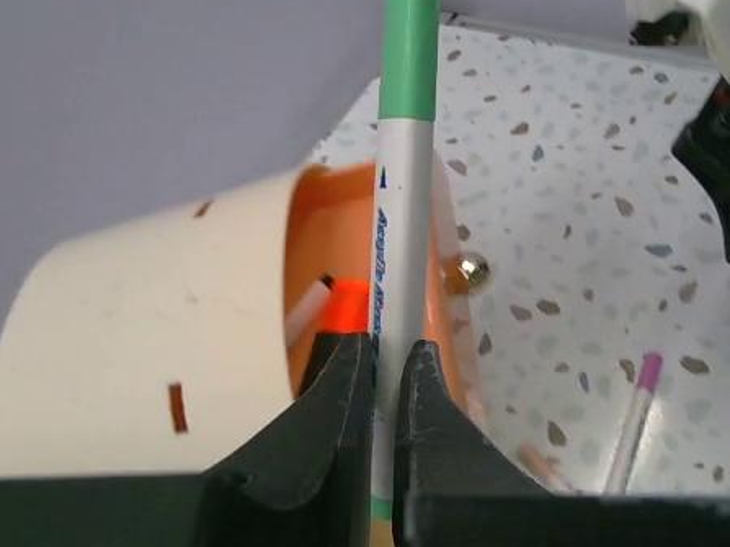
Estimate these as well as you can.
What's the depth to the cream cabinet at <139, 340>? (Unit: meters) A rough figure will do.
0.31m.

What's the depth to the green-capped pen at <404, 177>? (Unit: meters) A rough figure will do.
0.13m.

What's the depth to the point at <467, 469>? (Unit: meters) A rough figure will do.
0.08m.

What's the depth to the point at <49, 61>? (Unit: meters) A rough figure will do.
0.49m.

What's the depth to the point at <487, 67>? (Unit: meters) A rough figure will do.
0.69m.

